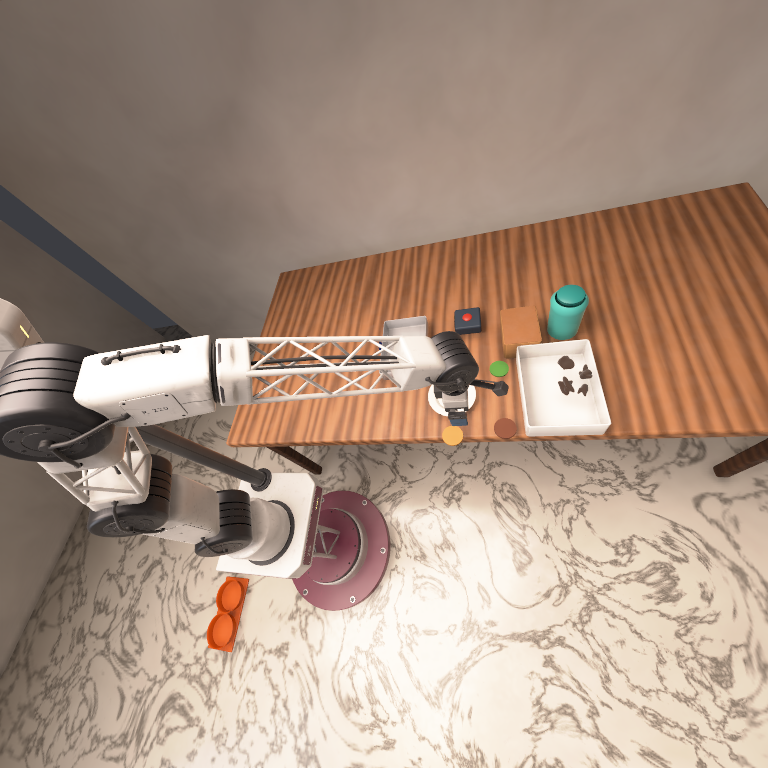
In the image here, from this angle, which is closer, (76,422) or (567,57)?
(76,422)

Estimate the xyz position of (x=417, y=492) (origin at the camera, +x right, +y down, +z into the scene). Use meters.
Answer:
(0.180, 0.582, 1.793)

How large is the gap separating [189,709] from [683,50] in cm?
331.8

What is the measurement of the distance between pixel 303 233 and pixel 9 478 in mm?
2355

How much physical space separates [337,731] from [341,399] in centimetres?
140.4

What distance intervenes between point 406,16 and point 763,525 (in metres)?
2.29

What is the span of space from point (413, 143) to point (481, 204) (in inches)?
16.80

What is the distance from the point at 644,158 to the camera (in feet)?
4.53

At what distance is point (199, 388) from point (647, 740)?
1834 mm

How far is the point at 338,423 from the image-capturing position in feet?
4.25

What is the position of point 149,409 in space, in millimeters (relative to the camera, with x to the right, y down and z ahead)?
(-326, 35, 464)

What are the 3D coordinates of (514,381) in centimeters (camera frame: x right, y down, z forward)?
(45.7, -0.9, 117.1)

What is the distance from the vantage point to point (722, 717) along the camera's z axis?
44.75 inches

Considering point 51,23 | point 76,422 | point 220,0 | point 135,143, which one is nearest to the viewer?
point 76,422

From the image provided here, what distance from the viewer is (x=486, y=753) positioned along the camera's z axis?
1.25 meters

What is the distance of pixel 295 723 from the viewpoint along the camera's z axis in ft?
4.80

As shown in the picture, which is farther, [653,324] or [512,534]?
[512,534]

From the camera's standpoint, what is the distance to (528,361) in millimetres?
1188

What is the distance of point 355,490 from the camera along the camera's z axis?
189.8 centimetres

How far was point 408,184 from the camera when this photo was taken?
155.0cm

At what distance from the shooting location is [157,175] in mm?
1607

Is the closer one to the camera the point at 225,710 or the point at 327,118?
the point at 327,118

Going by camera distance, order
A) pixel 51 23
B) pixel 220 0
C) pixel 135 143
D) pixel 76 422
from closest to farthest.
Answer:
pixel 76 422, pixel 220 0, pixel 51 23, pixel 135 143
